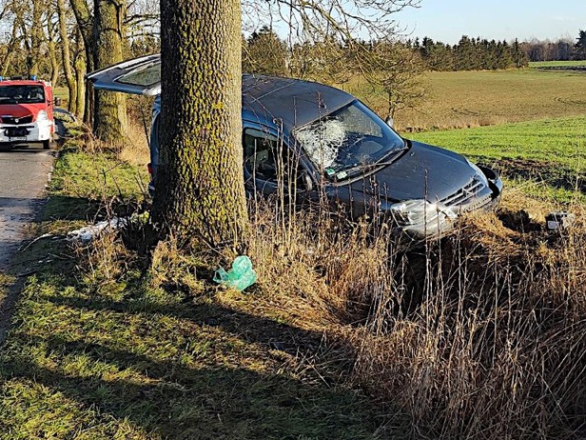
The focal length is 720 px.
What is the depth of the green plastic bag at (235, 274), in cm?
531.6
